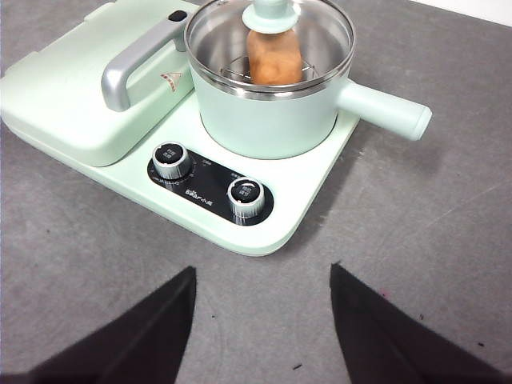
Input: Relative to the gripper, how far over to the left or right is the lid at pixel (x=54, y=104)?
Output: 21.0 cm to the left
Input: Relative to the gripper, how far over to the left or right is the orange-brown potato?
Output: 1.1 cm to the right
Input: Approach-axis distance from fingertips to the lid at pixel (x=54, y=104), please.
Output: 26.8 cm
Input: What's the distance from my viewpoint to the orange-brown potato?
Output: 33.4 cm
